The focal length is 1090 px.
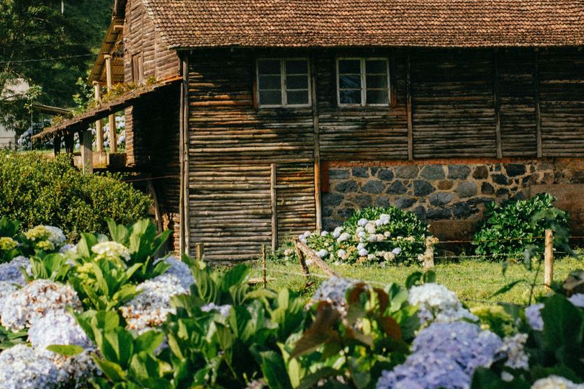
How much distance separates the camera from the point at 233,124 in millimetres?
21759

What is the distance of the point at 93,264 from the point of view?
15.7 feet

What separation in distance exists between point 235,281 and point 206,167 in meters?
17.5

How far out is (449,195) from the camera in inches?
887

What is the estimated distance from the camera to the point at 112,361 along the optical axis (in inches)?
153

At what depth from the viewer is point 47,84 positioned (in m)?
49.1

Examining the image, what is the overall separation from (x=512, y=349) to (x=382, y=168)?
1928 cm

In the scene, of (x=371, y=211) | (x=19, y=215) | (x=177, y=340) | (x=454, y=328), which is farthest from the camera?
(x=371, y=211)

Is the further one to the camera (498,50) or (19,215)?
(498,50)

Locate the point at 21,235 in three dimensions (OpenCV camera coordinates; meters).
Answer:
(-1.61, 0.25, 6.47)

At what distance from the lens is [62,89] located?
49.4 metres

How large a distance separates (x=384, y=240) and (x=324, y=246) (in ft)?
3.86

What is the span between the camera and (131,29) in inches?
1043

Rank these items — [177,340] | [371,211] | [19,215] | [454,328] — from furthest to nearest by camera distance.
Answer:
[371,211]
[19,215]
[177,340]
[454,328]

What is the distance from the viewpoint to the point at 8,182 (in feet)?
62.7

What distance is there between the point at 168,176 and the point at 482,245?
6.58 meters

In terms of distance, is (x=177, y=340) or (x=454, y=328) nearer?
(x=454, y=328)

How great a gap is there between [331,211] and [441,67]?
3.72 metres

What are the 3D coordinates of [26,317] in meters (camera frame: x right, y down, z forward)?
(-1.14, 0.53, 4.70)

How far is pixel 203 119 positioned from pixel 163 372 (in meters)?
18.0

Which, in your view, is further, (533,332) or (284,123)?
(284,123)

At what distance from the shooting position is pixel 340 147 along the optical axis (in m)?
22.2

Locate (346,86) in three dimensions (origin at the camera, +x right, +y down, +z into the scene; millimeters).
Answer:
(1099, -2218, 22222)
